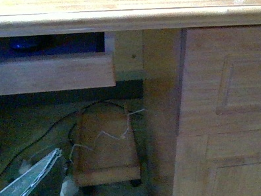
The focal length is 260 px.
Which way to the pull-out tray at pixel (x=22, y=74) from the tool tip, left or right?
Answer: left
What advance is still needed to bring the fingertips level with the pull-out tray at pixel (x=22, y=74)? In inches, please.
Answer: 9.5in
